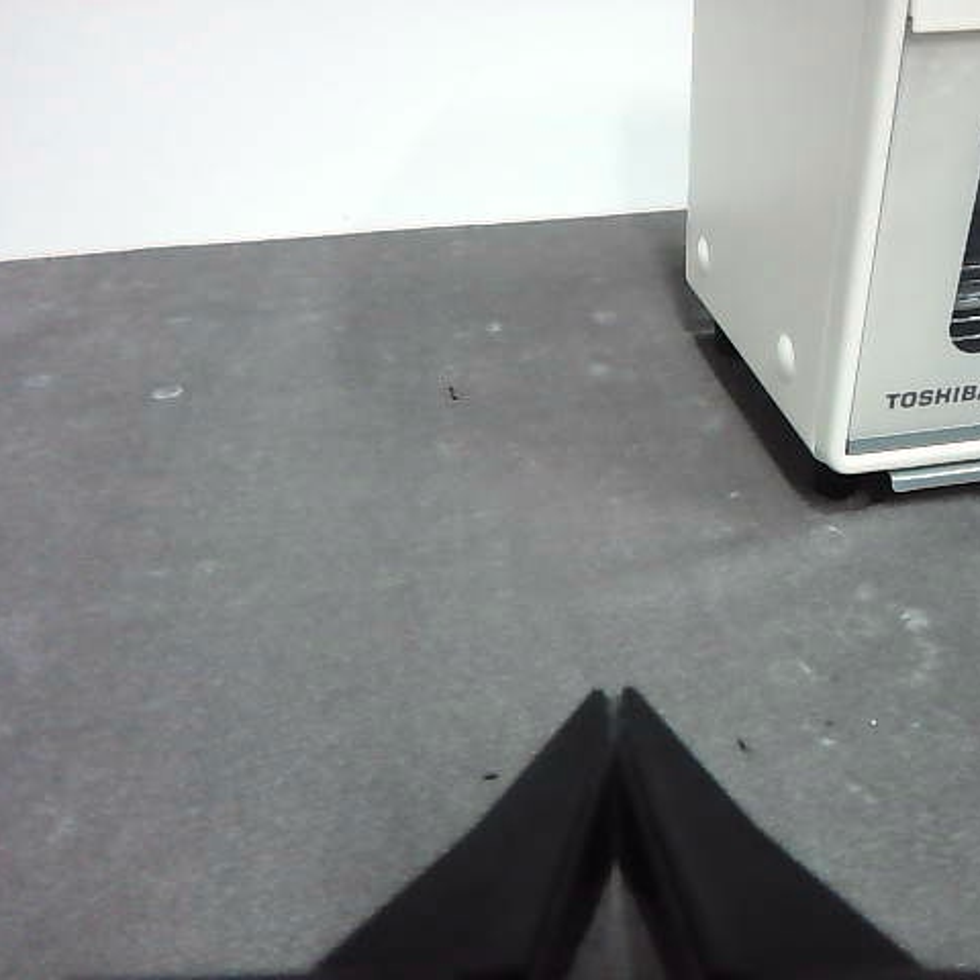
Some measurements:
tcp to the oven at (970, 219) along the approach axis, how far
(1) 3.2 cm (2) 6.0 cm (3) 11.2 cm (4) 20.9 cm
(4) 20.9 cm
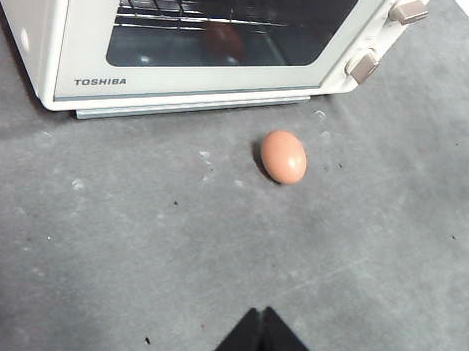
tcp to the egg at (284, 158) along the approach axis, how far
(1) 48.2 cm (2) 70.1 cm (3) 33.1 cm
(3) 33.1 cm
